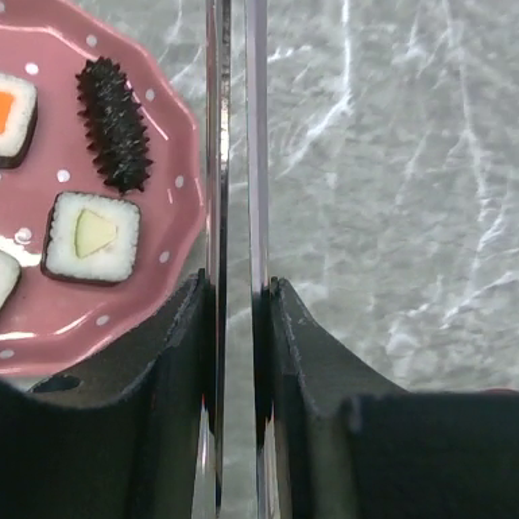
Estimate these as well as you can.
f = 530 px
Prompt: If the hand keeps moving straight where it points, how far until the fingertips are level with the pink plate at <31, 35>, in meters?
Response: 0.172 meters from the fingertips.

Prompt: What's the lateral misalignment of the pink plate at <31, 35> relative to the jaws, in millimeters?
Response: Should be 119 millimeters to the left.

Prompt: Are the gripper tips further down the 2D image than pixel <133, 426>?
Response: No.

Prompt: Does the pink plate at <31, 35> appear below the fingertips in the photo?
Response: No.

